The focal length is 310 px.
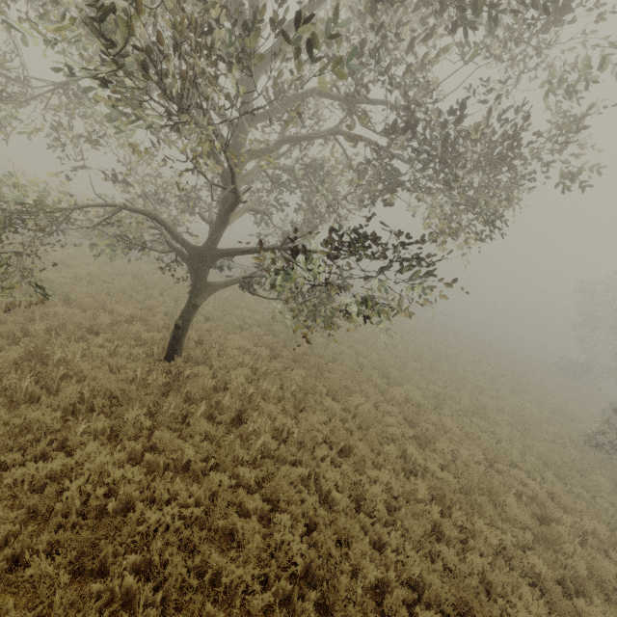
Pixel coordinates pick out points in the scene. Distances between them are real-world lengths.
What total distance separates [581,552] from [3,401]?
1357 cm

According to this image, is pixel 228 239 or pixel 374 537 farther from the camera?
pixel 228 239

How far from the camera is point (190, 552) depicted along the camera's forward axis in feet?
15.9

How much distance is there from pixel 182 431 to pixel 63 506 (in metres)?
2.33

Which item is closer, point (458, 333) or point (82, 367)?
point (82, 367)

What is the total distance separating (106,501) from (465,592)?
6.32 m

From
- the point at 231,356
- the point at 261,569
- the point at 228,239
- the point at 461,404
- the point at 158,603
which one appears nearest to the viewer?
the point at 158,603

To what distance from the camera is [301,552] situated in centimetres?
527

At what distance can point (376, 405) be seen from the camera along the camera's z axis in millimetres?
12109

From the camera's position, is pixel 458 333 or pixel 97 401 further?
pixel 458 333

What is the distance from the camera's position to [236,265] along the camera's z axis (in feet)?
88.6

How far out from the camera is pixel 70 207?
747 cm

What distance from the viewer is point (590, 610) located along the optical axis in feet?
18.6

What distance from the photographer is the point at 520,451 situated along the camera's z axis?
1218 cm

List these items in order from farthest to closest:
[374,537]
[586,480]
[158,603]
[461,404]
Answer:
[461,404], [586,480], [374,537], [158,603]

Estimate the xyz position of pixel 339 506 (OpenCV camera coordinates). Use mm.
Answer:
(663, 4194, 6531)

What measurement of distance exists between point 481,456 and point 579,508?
3072 millimetres

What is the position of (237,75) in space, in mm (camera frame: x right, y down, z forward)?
(-906, -2977, 3945)

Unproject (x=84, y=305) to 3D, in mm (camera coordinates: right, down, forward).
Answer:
(-7618, -115, 10484)

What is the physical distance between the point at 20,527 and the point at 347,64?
24.7ft
